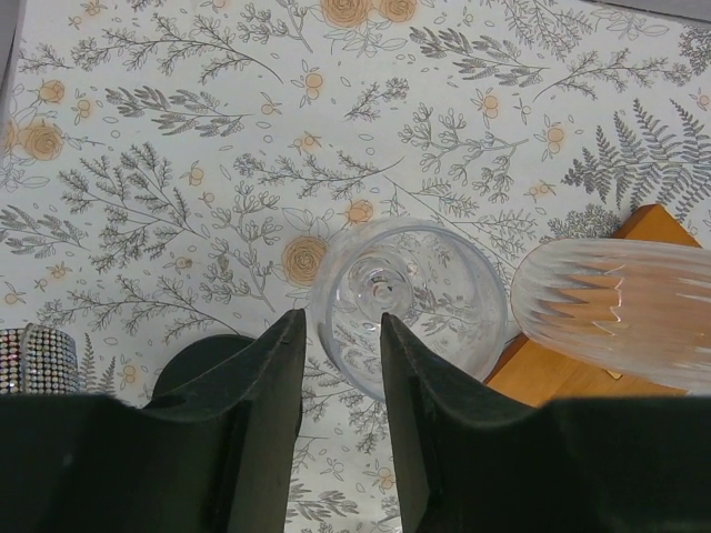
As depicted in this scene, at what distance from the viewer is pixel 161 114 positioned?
13.07 inches

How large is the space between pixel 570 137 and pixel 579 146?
1.0 cm

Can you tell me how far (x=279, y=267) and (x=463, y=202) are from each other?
15.2 centimetres

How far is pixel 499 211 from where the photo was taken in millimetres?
342

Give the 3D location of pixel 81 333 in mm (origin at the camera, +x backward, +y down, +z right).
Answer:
(-335, 49, -206)

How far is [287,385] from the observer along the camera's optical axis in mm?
92

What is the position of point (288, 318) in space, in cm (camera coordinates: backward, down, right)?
(-13.2, 1.4, -1.8)

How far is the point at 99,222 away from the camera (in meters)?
0.333

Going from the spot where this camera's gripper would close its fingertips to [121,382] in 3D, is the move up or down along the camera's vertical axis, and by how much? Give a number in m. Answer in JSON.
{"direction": "down", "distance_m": 0.069}

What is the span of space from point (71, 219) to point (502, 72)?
0.354 m

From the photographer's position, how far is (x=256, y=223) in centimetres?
33.6

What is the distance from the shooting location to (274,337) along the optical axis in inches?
4.55

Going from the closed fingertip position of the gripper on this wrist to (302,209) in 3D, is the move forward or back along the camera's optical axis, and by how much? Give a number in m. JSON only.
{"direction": "forward", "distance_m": 0.188}

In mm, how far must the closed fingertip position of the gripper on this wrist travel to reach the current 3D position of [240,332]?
208

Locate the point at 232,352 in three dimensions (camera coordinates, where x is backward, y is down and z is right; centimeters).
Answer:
(-32.7, 6.2, -8.6)

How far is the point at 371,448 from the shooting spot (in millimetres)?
345

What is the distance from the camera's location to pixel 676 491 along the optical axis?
0.098 ft

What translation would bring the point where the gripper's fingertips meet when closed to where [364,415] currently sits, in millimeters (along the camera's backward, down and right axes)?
(-194, 97, 16)

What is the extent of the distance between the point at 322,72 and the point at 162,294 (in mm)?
211

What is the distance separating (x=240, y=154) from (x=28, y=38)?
0.183 metres

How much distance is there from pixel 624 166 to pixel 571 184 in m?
0.046

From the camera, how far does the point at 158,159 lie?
1.092 feet
